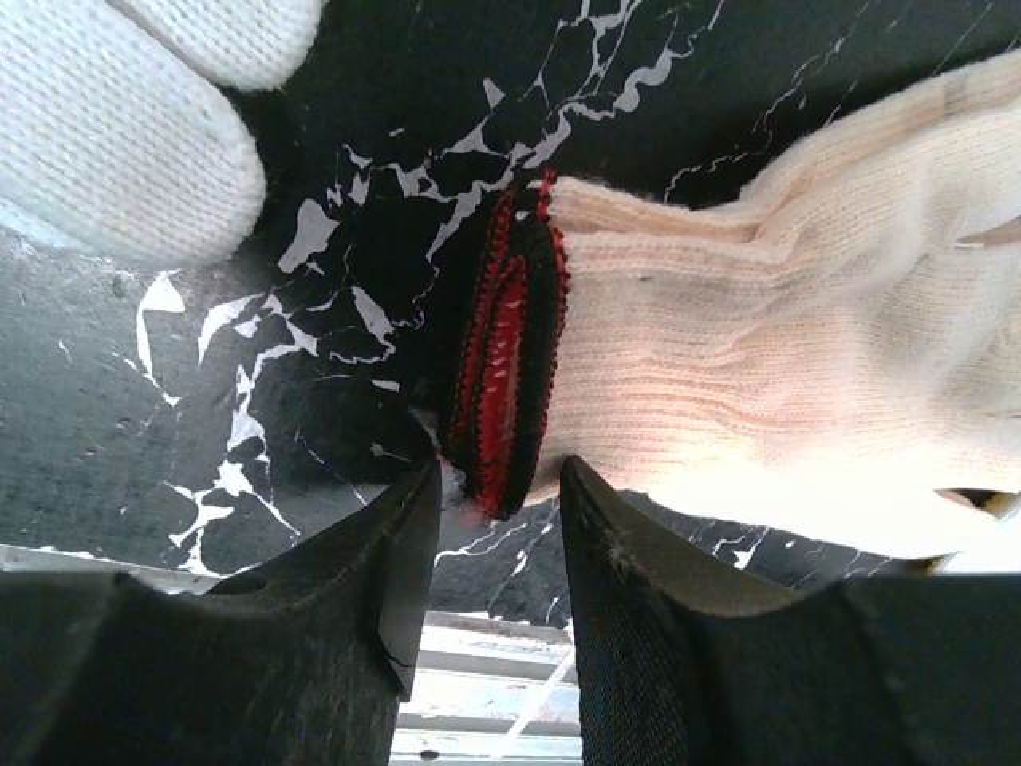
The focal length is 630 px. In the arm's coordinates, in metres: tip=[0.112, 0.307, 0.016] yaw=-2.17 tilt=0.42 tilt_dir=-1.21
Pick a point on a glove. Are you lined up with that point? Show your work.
Glove: pixel (130, 160)
Where the gripper would land: (501, 472)
Error right in the image ≈ -0.058 m
Error up in the image ≈ 0.074 m
Image right, in the arm's axes = (cos(yaw), sin(yaw)) = (cos(-2.17), sin(-2.17)) = (-0.564, -0.826)
Image up, in the arm's axes = (-sin(yaw), cos(yaw)) = (0.826, -0.564)
Move = error right × image right + error up × image up = -0.058 × (-0.564, -0.826) + 0.074 × (0.826, -0.564) = (0.094, 0.006) m
Target = tip + move = (0.112, 0.307) + (0.094, 0.006) = (0.206, 0.313) m
Length of the move = √(0.094² + 0.006²) = 0.094 m
Lined up (within 0.02 m)? 0.094 ≥ 0.02, so no
